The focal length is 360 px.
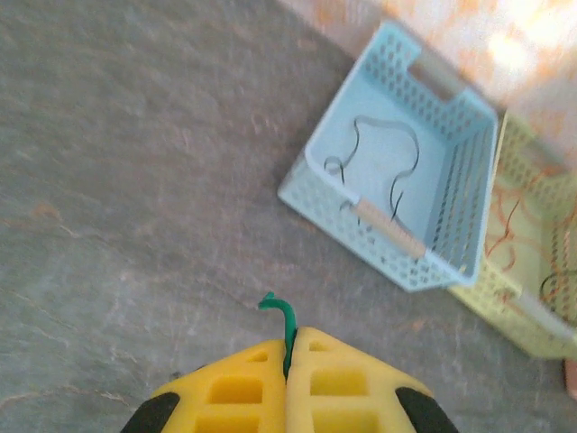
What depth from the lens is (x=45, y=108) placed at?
306 mm

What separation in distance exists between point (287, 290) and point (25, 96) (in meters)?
0.289

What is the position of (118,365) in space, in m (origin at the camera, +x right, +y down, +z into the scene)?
(-0.122, 0.109, 0.259)

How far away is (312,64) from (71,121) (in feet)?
1.034

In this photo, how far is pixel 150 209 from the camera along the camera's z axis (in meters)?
0.313

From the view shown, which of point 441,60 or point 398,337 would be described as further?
point 441,60

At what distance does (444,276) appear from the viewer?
1.125 ft

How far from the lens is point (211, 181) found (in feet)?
1.151

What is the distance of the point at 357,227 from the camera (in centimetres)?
34.5

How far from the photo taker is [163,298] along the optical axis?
290 millimetres

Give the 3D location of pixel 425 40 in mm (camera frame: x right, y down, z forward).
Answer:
(196, -246, 489)

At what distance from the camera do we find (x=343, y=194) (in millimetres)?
304

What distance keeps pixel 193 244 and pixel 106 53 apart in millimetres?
216

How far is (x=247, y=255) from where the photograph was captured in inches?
13.29

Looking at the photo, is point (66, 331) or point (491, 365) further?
point (491, 365)

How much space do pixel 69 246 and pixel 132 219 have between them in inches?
2.01

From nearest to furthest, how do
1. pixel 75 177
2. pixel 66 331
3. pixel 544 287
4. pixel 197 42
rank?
pixel 66 331
pixel 75 177
pixel 197 42
pixel 544 287

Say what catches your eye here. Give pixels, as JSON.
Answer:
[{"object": "green cable", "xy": [287, 317]}, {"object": "blue basket", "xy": [338, 108]}, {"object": "black strand", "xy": [356, 138]}]
